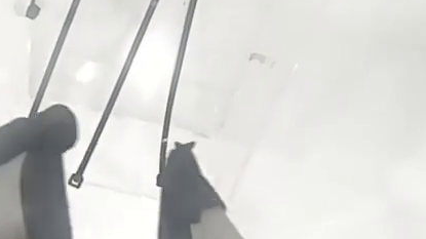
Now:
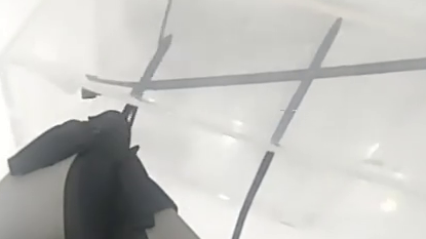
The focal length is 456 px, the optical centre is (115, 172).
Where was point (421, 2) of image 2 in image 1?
out of view
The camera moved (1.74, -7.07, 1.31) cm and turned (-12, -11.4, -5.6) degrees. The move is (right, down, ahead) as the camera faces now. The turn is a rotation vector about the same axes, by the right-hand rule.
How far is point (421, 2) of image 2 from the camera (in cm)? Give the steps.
Match in image 1: out of view, so can't triangulate
Estimated depth: about 9.6 cm
